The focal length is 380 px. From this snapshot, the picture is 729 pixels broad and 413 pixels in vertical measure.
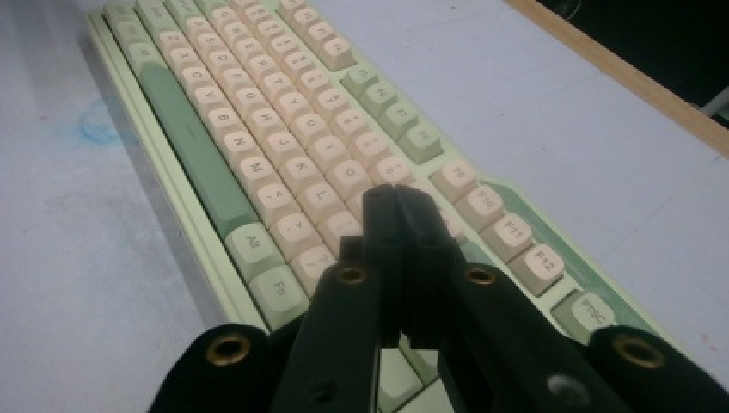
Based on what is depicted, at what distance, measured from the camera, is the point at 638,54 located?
1455 mm

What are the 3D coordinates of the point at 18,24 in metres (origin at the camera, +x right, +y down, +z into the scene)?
(-0.229, -0.120, 0.247)

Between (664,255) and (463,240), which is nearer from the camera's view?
(463,240)

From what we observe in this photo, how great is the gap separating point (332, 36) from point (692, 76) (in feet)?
5.333

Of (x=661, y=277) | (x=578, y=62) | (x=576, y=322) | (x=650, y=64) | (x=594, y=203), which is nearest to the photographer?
(x=576, y=322)

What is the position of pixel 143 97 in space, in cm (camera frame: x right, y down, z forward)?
(-11.9, -5.9, 20.1)

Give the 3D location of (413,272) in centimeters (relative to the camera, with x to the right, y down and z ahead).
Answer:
(1.0, 1.4, 7.8)

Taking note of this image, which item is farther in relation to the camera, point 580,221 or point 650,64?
point 650,64

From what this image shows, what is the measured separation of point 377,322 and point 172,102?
0.182 m

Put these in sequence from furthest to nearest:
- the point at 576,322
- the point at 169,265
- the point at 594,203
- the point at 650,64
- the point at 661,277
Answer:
1. the point at 650,64
2. the point at 594,203
3. the point at 661,277
4. the point at 169,265
5. the point at 576,322

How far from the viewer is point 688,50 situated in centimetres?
130.8

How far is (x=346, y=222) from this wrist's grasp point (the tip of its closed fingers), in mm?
56

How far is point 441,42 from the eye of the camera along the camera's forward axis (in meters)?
0.334

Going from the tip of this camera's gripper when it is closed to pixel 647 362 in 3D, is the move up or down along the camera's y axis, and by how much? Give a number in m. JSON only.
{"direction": "down", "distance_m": 0.017}

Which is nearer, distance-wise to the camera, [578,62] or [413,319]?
[413,319]

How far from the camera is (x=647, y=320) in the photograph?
0.162 meters

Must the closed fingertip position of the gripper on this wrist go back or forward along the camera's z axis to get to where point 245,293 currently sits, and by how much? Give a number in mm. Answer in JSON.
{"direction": "forward", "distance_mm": 36}

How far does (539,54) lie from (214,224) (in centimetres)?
33.5

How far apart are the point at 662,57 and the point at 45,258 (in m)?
1.842

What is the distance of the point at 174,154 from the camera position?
18.4 centimetres

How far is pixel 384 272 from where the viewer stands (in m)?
0.079

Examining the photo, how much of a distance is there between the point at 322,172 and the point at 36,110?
170 mm

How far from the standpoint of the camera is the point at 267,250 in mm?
154

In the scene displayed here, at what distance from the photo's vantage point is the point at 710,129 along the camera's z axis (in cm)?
35.4

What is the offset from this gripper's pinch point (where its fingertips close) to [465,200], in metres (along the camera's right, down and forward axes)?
(0.040, -0.009, 0.067)

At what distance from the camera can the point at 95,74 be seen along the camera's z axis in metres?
0.234

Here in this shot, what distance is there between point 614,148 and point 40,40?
41.3 cm
